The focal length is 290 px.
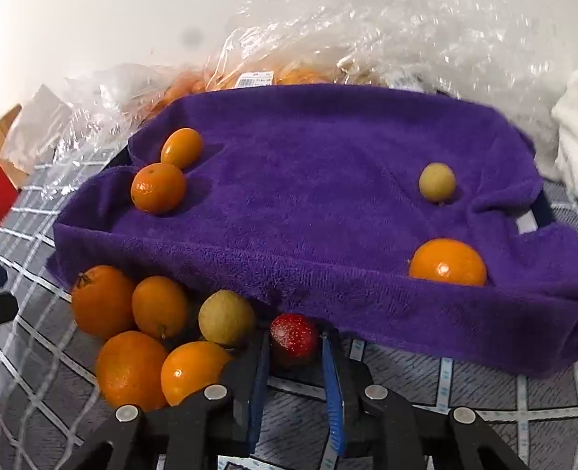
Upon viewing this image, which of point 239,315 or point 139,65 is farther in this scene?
point 139,65

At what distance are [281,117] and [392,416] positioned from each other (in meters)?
0.263

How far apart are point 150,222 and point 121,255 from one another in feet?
0.189

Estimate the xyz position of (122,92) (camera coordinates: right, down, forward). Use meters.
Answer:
(-0.224, -0.199, 0.314)

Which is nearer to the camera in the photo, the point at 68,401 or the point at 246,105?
the point at 68,401

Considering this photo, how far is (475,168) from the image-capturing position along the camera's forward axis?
18.7 cm

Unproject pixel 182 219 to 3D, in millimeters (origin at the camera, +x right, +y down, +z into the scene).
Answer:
(-73, -11, 192)

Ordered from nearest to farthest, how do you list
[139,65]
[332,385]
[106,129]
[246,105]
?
[332,385] → [246,105] → [106,129] → [139,65]

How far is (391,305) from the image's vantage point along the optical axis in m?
0.105

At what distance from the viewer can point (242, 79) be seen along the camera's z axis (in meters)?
0.330

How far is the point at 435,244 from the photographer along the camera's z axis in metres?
0.120

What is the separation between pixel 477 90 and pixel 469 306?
11.61 inches

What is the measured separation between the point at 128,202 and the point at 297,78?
231 millimetres

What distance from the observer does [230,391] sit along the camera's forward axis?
0.073 m

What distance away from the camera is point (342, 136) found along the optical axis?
23.5cm

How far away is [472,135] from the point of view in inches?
7.97

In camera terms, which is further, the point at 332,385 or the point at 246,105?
the point at 246,105

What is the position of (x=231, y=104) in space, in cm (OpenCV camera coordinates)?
(-6.0, -13.6, 27.5)

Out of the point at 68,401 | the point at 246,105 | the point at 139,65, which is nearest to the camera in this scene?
the point at 68,401

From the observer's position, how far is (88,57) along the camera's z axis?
435 mm

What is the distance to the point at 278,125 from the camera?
0.867 feet

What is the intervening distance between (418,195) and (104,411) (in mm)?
226

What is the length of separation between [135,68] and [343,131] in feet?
1.064
